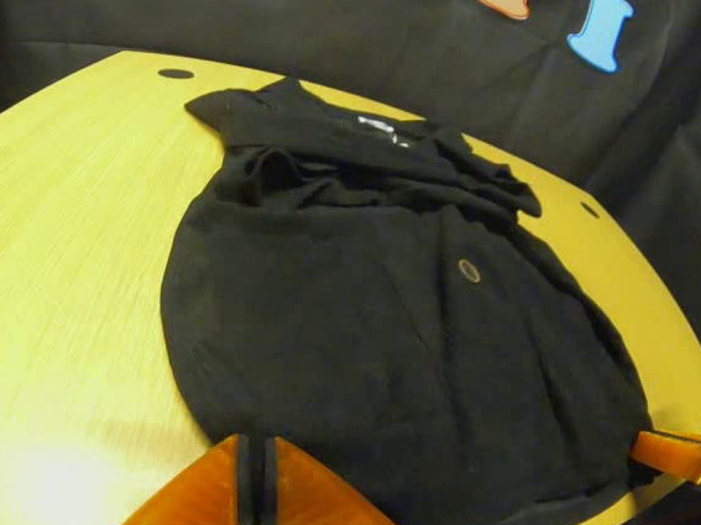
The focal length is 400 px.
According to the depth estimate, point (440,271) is 25.8 cm from the camera.
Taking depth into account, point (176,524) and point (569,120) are 92.1 cm apart.
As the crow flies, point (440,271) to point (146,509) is 22.6 cm.
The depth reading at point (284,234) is 23.4 cm.
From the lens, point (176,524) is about 7.2 cm away.
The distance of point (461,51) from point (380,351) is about 73.2 cm.
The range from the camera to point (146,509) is 7.5 cm.
